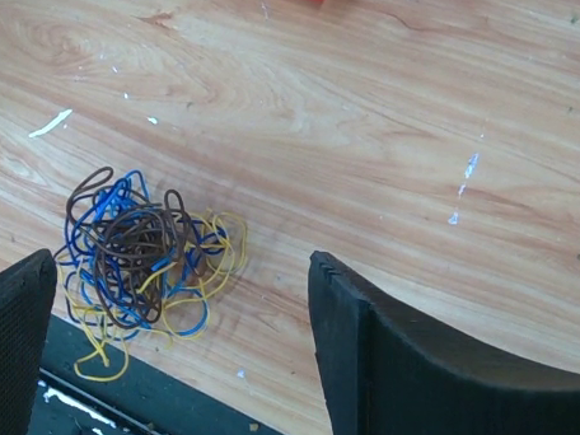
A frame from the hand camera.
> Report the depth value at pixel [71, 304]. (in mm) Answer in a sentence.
It's about 325mm away.
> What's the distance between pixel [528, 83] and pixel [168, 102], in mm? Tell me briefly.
Roughly 212mm.
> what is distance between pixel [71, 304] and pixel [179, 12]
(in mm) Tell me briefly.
202mm or so.
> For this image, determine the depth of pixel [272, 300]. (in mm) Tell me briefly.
Around 320mm.
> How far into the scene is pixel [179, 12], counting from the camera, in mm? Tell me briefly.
Somewhere near 351mm.
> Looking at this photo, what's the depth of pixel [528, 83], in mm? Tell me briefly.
Approximately 330mm.
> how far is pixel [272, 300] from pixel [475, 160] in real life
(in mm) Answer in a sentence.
I'd say 139mm.
